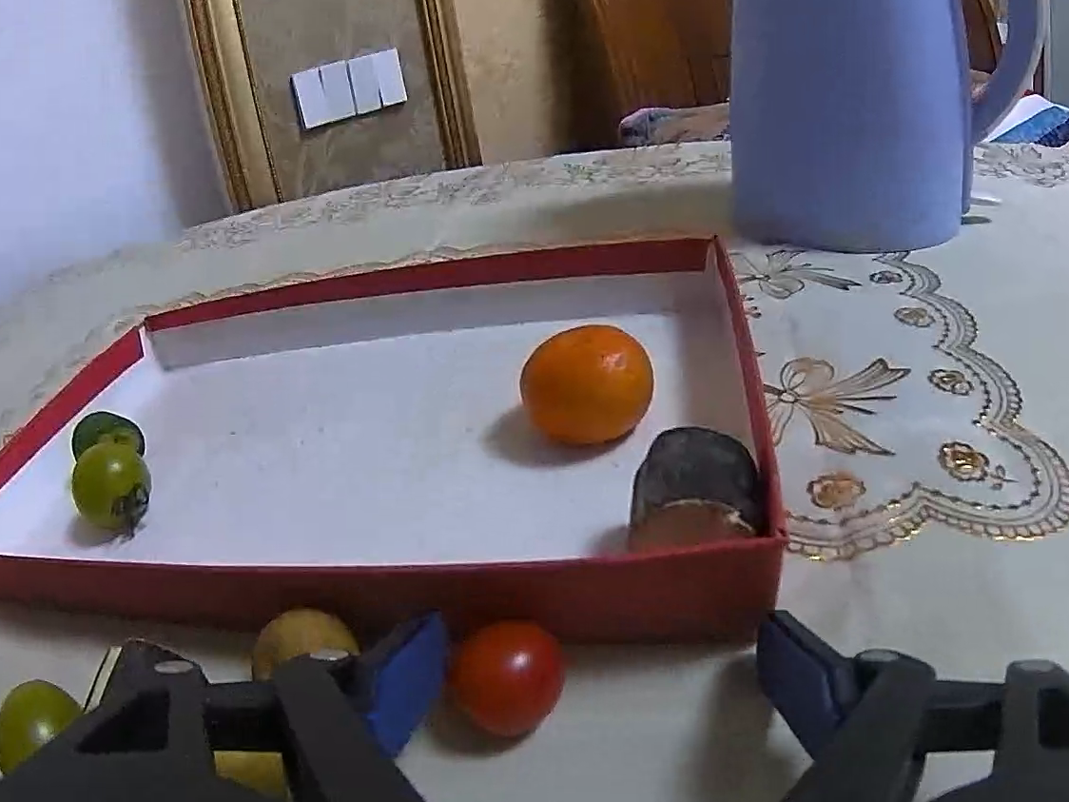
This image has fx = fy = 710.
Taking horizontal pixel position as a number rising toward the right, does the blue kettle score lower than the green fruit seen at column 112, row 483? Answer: no
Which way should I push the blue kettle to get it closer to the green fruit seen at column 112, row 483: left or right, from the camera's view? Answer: left
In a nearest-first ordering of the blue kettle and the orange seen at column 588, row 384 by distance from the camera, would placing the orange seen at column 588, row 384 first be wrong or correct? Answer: correct
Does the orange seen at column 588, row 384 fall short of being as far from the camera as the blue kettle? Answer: yes
